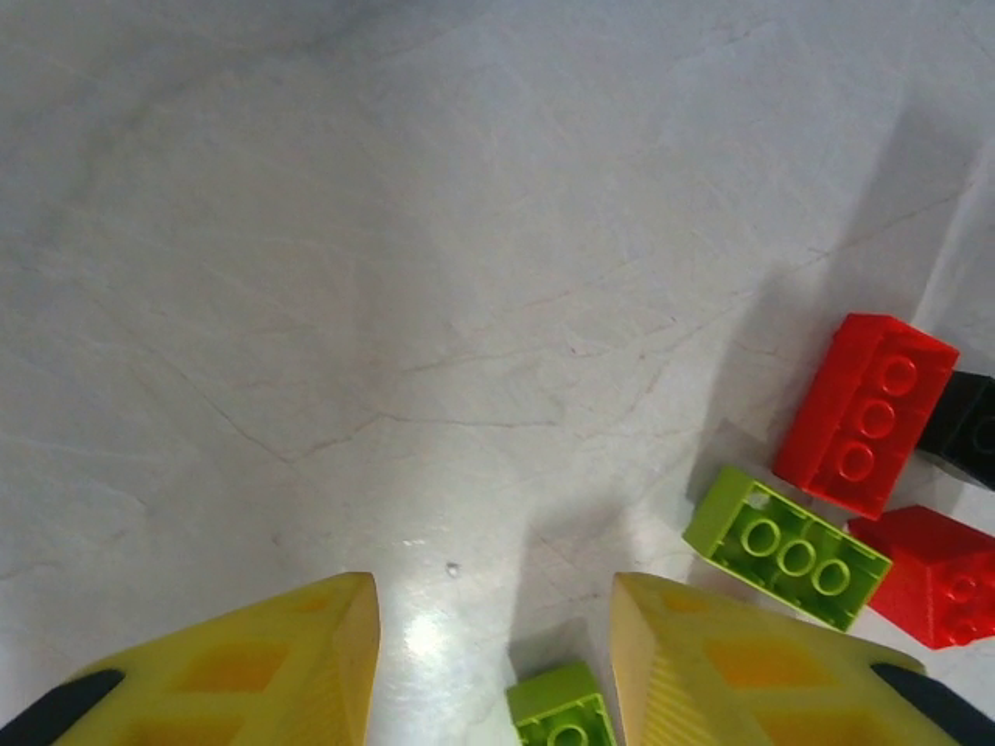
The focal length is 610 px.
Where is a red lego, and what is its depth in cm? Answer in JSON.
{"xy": [882, 376], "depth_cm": 20.1}
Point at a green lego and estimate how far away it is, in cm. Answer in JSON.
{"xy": [748, 529], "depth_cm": 20.3}
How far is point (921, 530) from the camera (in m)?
0.216
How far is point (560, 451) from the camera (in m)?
0.214
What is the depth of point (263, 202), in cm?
19.0
